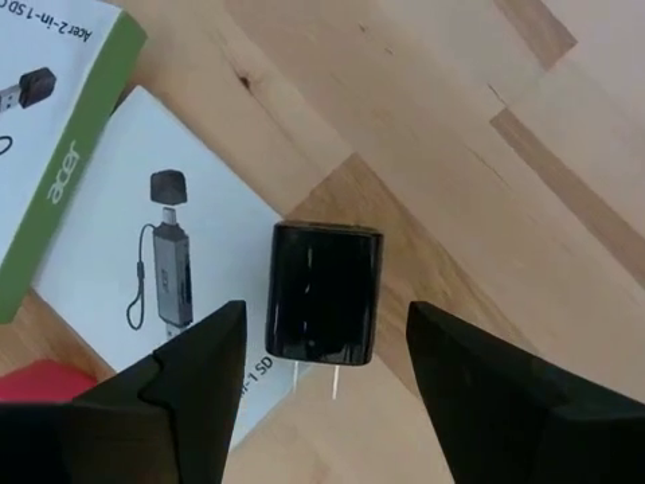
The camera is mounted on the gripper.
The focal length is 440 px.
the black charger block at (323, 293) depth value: 12 centimetres
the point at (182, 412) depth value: 6 centimetres
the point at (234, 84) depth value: 17 centimetres
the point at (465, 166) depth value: 17 centimetres
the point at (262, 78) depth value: 17 centimetres
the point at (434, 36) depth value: 17 centimetres
